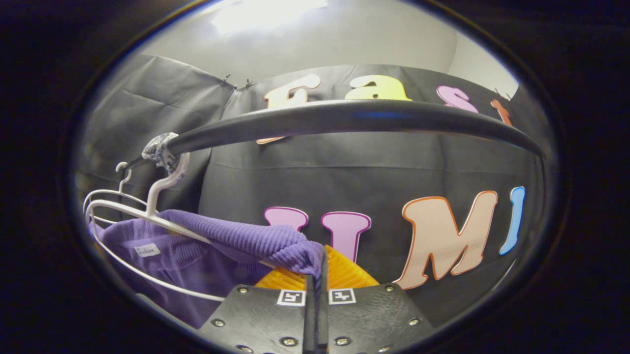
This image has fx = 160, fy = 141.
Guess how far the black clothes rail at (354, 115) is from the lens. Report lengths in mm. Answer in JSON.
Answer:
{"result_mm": 63}
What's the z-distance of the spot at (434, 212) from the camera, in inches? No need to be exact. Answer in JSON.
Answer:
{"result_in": 11}
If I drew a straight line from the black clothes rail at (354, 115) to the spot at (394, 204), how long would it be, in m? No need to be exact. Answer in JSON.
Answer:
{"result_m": 0.34}
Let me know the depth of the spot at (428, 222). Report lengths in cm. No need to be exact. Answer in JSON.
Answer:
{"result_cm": 28}
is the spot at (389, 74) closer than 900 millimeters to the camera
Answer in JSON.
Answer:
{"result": true}
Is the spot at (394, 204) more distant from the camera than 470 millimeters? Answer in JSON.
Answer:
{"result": false}
